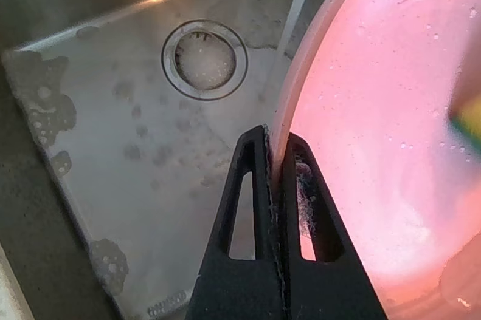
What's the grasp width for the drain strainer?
Edge to edge, the drain strainer spans 11.7 centimeters.
